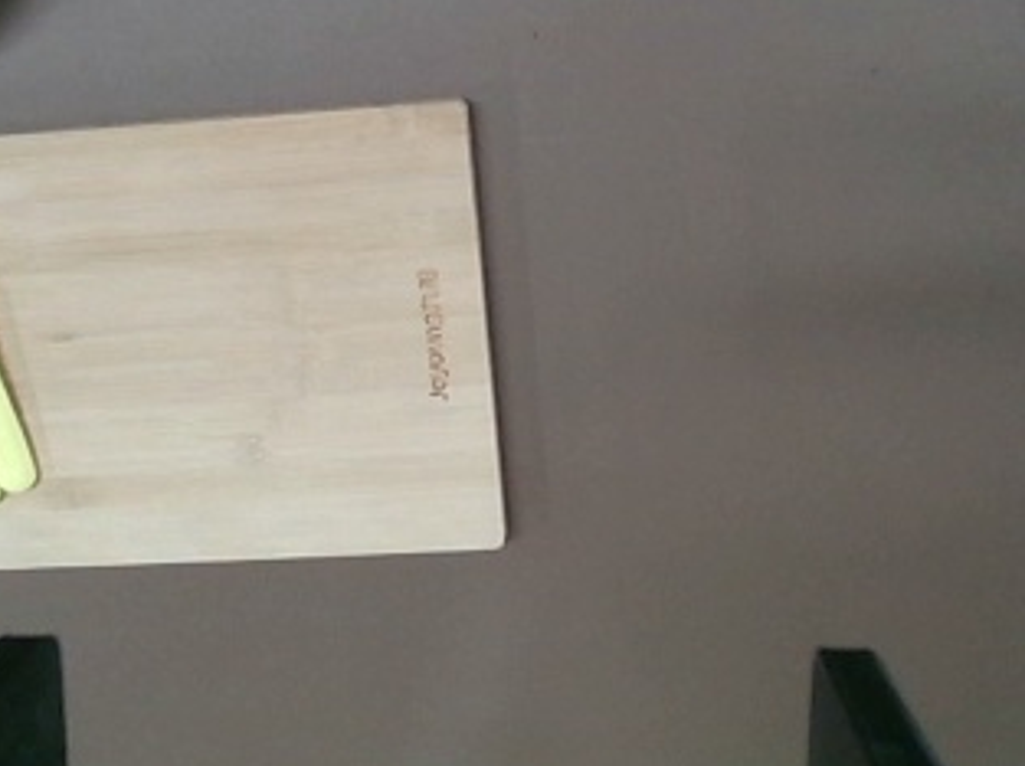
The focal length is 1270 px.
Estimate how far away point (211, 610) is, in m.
0.71
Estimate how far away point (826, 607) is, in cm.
68.8
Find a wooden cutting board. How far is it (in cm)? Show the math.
Pixel: (234, 309)
Edges: (152, 124), (185, 562)
Apparent size = √((185 - 152)² + (562 - 124)²) = 439 px
True size ≈ 24.0 cm
Depth = focal length × true size / apparent size = 1270 × 24.0 / 439 = 69.4 cm
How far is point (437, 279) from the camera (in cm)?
65.0
